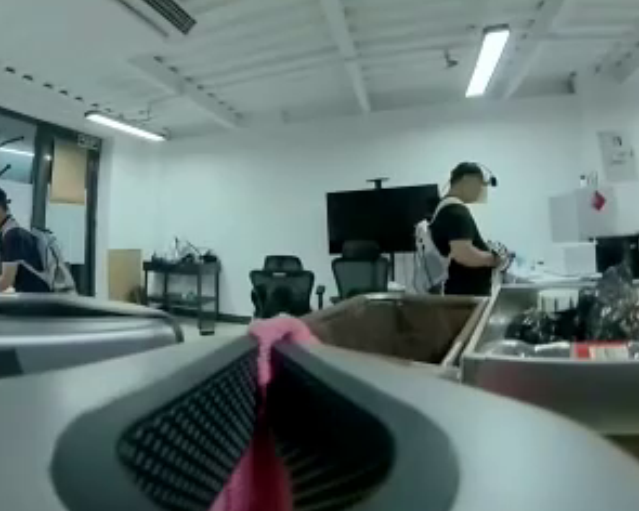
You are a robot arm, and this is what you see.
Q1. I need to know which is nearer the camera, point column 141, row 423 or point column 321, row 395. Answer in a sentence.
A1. Point column 141, row 423 is in front.

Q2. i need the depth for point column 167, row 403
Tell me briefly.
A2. Somewhere near 7.0 centimeters.

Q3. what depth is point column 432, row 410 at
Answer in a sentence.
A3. Its depth is about 7.8 centimeters.

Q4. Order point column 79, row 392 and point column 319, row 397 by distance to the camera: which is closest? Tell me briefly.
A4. Point column 79, row 392, I think.

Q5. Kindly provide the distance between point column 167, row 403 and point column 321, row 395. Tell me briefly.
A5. Around 4.0 centimeters.

